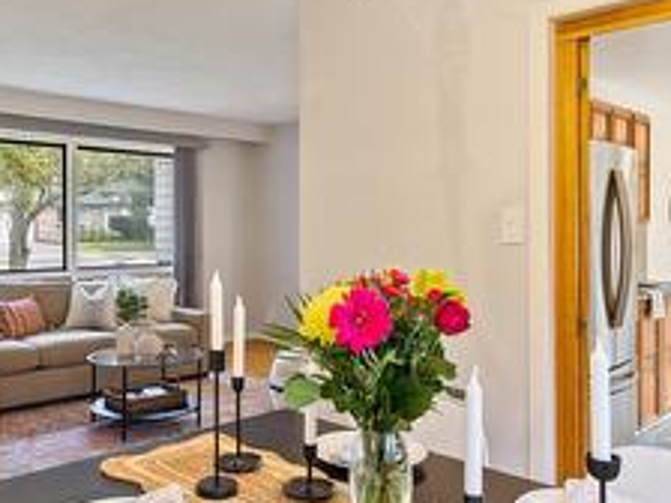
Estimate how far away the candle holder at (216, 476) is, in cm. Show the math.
Edge pixels: (215, 349), (215, 500)
Physical size ≈ 32.0 cm
Size in the image = 500 - 349 = 151 px
Focal length ≈ 680 px
Distance = focal length · physical size / size in the image = 680 · 32.0 / 151 = 144.1 cm
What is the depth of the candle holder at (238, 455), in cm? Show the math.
Edge pixels: (239, 376), (239, 474)
Physical size ≈ 22.7 cm
Size in the image = 474 - 376 = 98 px
Distance = focal length · physical size / size in the image = 680 · 22.7 / 98 = 157.5 cm
